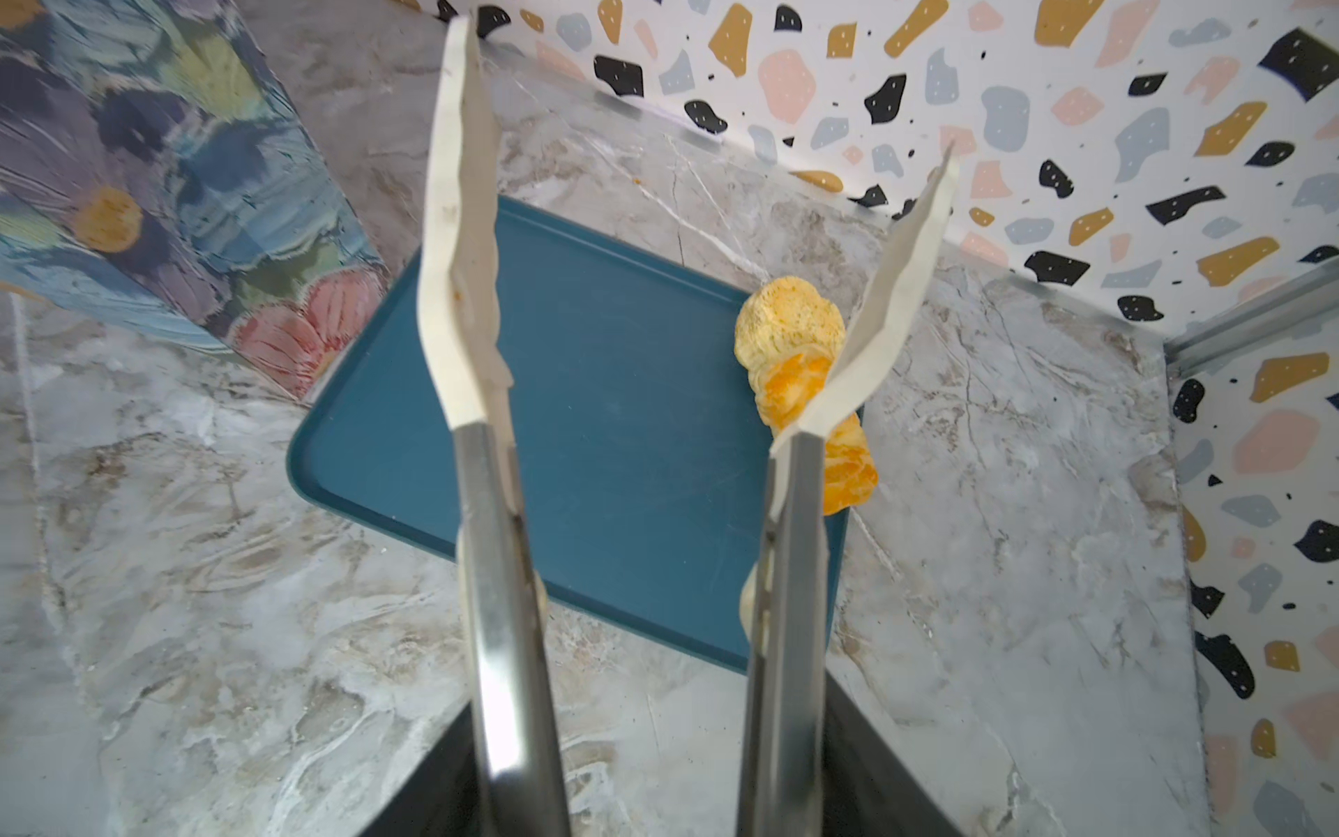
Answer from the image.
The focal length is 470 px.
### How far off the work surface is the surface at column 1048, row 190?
64 millimetres.

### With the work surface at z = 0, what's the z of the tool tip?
235 millimetres.

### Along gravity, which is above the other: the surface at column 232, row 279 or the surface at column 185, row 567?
The surface at column 232, row 279.

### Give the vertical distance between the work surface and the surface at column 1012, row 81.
126 millimetres.

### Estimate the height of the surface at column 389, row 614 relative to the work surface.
0 millimetres.

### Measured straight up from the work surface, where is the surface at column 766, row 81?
53 millimetres.

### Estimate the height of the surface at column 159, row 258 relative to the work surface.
124 millimetres.

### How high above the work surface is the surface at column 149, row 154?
156 millimetres.

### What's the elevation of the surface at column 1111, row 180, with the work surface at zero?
91 millimetres.

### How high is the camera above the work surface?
340 millimetres.

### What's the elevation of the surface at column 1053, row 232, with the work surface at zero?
33 millimetres.

